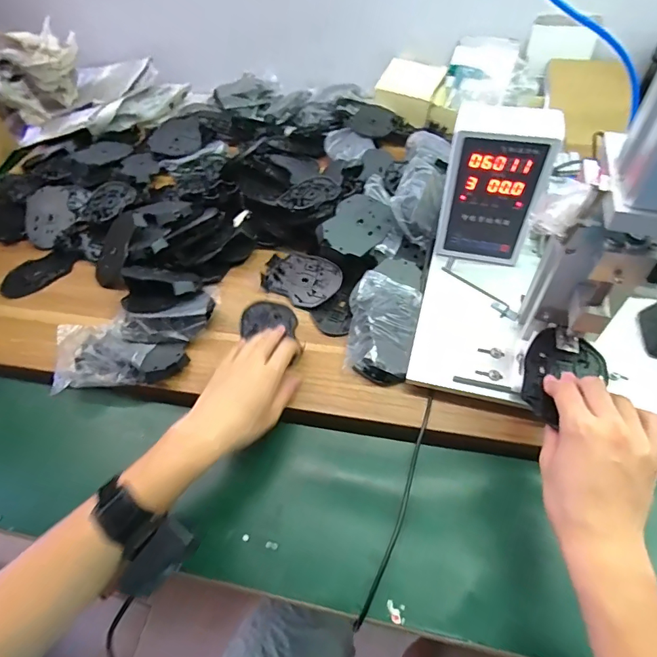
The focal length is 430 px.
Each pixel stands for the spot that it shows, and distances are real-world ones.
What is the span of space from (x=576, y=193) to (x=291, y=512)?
0.40 m

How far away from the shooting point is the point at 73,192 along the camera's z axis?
749 millimetres

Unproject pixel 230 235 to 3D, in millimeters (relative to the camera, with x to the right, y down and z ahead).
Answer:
(-146, -139, 635)

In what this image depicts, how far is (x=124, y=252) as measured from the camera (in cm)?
60.8

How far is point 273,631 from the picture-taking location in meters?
0.51

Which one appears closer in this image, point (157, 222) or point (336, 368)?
point (336, 368)

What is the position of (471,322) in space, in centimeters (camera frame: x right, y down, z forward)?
(17.3, -0.8, 51.8)

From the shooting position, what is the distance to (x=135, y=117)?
0.91 metres

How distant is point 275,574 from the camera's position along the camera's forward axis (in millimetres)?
418

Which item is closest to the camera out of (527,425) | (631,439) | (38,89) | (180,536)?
(631,439)

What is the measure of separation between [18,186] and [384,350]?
0.72m

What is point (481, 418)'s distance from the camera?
46.1 centimetres

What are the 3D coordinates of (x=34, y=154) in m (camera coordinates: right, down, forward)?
(-0.601, -0.356, 0.872)

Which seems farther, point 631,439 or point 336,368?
point 336,368

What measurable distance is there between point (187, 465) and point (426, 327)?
30.7 centimetres

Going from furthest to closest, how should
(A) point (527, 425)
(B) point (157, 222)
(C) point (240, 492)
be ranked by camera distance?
(B) point (157, 222) → (C) point (240, 492) → (A) point (527, 425)

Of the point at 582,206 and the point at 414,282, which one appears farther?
the point at 414,282

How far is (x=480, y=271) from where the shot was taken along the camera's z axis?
1.889 ft

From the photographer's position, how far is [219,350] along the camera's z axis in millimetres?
559

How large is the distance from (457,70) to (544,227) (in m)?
0.65

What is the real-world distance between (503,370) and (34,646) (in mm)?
494

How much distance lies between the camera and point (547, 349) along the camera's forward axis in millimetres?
436

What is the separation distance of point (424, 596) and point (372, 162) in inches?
23.83
